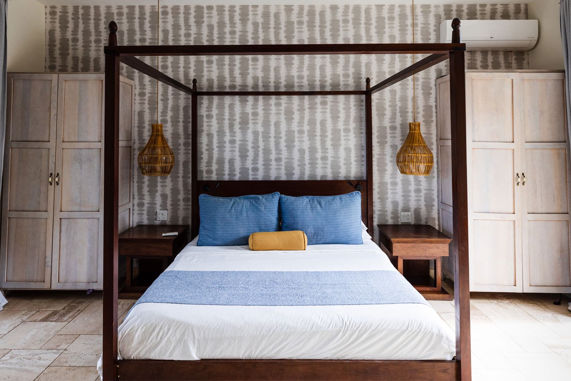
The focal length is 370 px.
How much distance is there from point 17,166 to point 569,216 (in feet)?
14.9

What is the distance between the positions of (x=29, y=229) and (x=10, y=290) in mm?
616

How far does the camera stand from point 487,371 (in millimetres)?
2053

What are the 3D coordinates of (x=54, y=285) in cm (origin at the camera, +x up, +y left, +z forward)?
(-80, 194, 312)

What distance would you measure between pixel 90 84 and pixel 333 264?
248 centimetres

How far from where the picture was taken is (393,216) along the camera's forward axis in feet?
11.8

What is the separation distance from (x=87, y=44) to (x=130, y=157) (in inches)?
45.9

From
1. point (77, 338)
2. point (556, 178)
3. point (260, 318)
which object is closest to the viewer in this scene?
point (260, 318)

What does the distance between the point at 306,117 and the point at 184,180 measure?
132 centimetres

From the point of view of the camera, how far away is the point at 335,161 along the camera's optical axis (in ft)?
11.7

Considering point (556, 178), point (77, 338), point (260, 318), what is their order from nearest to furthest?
point (260, 318) → point (77, 338) → point (556, 178)

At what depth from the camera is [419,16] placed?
353cm

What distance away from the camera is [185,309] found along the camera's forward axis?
1758 millimetres

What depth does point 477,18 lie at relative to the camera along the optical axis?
3.52 metres

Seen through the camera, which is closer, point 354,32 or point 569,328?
point 569,328

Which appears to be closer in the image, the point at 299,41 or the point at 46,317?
the point at 46,317

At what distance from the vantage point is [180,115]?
11.8ft

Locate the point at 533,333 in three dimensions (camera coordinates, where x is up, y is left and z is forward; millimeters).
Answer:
(-970, -1685, 2531)

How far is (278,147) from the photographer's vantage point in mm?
3562

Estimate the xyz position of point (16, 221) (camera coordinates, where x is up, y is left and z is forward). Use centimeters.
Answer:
(-26, 224, 310)

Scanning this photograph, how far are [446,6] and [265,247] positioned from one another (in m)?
2.83

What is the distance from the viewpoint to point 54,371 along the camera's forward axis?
2.06 metres

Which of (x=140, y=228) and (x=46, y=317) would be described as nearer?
(x=46, y=317)
